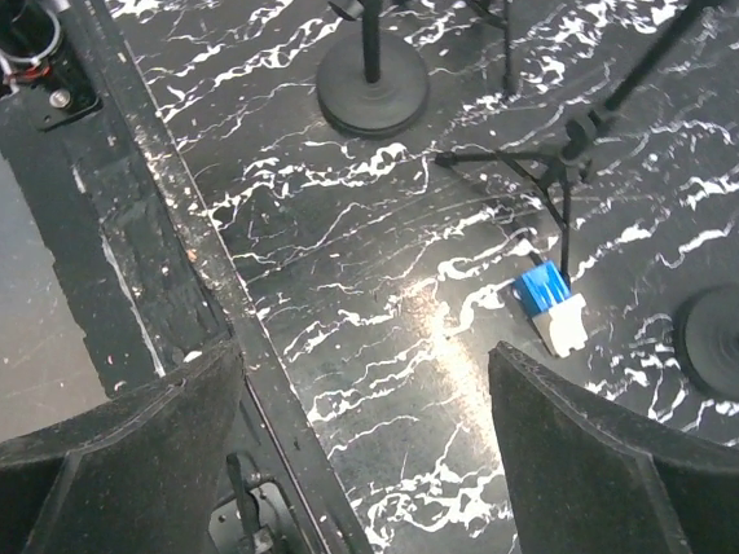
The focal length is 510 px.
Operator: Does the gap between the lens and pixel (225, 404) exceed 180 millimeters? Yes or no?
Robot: No
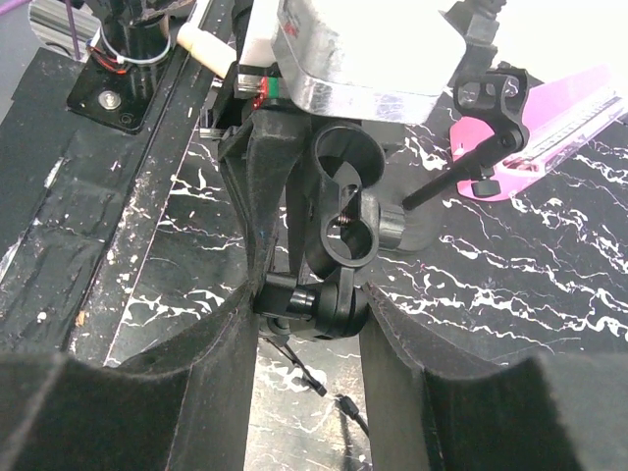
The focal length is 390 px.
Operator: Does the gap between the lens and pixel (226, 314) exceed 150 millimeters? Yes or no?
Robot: No
